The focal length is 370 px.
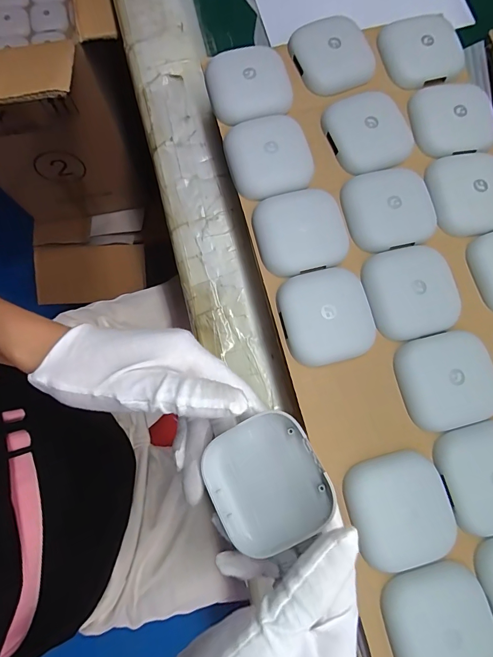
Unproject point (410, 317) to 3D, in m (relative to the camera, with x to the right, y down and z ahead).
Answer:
(0.116, -0.008, 0.260)

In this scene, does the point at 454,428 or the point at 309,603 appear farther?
the point at 454,428

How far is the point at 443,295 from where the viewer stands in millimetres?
258

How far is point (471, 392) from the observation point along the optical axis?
9.69 inches

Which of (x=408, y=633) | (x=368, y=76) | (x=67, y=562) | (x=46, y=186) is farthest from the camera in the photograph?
(x=46, y=186)

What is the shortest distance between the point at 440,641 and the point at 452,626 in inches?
0.45

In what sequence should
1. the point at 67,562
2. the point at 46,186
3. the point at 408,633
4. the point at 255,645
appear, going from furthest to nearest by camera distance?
the point at 46,186, the point at 67,562, the point at 408,633, the point at 255,645

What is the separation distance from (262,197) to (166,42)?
22.1cm

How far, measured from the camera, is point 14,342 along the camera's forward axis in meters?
0.22

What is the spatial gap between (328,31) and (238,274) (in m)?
0.21

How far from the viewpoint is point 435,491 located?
0.24 meters

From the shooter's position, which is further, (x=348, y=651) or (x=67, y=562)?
(x=67, y=562)

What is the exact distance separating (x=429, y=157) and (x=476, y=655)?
0.34 meters

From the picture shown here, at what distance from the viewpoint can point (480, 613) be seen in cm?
22.6

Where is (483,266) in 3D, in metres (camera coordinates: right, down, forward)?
(0.178, -0.047, 0.274)

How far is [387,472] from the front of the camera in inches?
9.60

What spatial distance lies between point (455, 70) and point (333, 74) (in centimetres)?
10.5

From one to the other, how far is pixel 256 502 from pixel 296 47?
1.148ft

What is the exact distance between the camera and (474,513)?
0.24 meters

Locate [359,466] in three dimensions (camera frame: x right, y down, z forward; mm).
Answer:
(76, 93, 246)

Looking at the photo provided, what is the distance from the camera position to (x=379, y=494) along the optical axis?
23.9cm

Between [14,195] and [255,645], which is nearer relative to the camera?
[255,645]

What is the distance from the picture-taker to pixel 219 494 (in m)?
0.22
